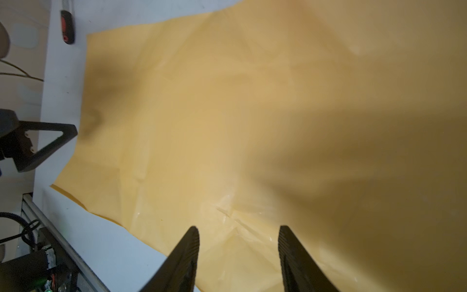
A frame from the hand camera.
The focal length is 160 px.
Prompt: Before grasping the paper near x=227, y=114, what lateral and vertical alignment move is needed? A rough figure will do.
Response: left 1 cm, up 4 cm

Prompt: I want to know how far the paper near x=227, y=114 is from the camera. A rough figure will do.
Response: 16 cm

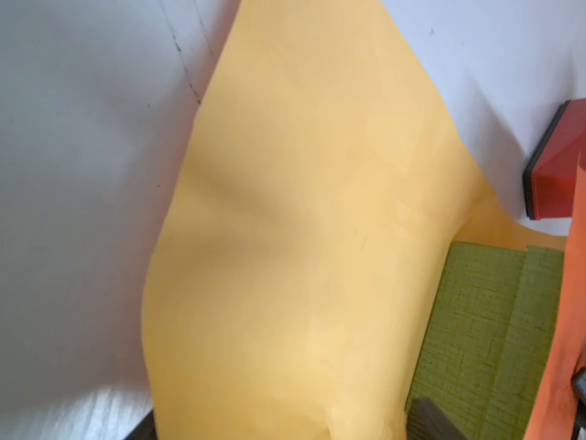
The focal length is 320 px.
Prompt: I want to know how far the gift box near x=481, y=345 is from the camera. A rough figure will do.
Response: 21 cm

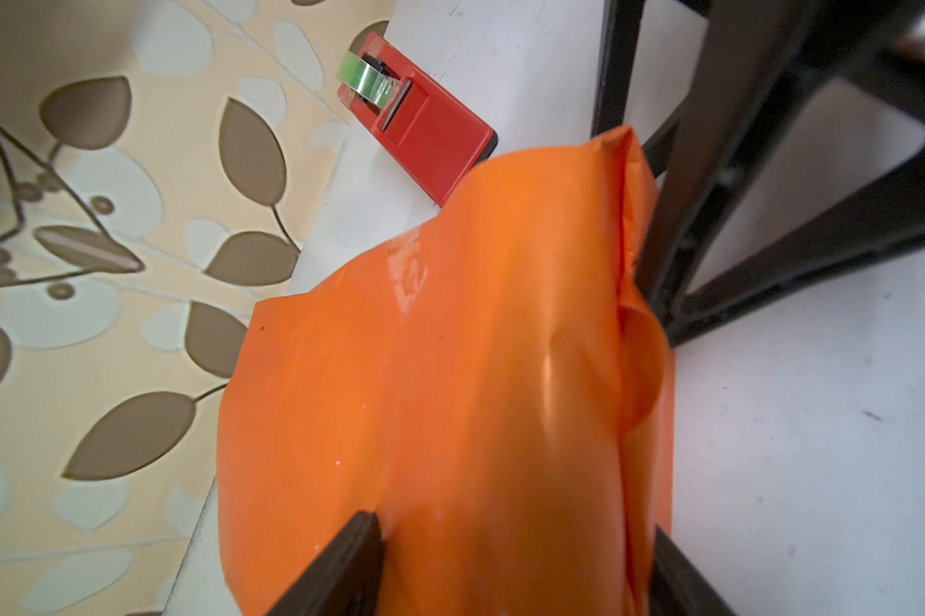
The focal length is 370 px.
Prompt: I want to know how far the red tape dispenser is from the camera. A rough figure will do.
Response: 24 cm

